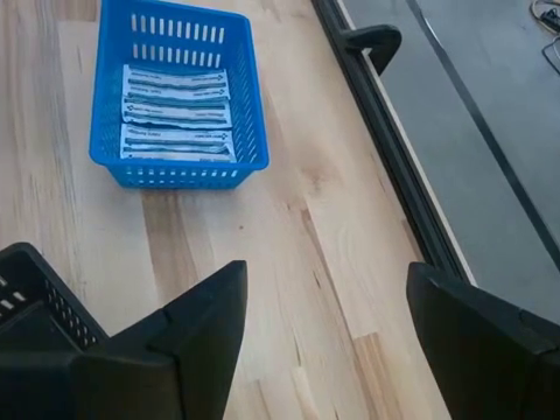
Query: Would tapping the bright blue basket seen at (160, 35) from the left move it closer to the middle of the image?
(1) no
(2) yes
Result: (2)
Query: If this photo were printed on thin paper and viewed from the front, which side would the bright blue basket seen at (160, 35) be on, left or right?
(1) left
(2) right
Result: (1)
